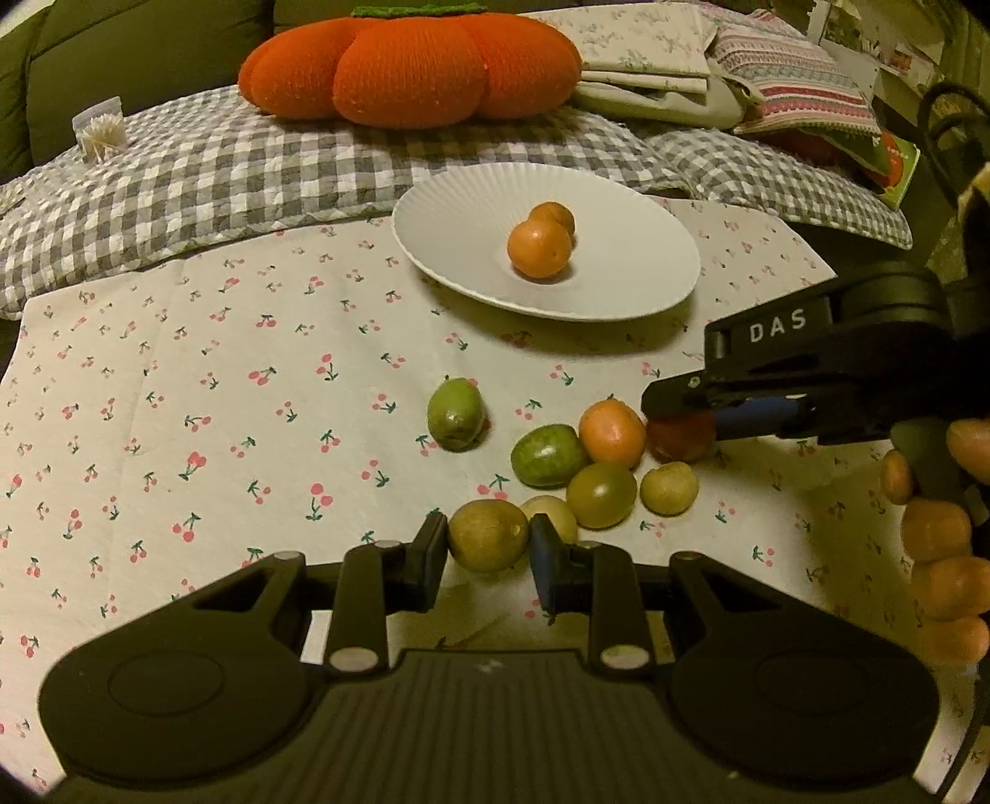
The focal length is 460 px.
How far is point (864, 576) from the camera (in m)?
0.183
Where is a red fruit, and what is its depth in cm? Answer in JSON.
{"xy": [681, 436], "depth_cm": 20.4}
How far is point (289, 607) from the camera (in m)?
0.079
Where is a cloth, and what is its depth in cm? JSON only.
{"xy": [186, 372], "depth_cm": 24.0}
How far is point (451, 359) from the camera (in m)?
0.258
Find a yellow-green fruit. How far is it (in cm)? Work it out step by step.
Pixel: (487, 543)
Opposite edges: (488, 499), (488, 574)
Apparent span = 574 - 499 = 75 px
Real span ~ 2.4 cm
Distance from the camera = focal length * real span / apparent span = 460 * 2.4 / 75 = 14.7 cm
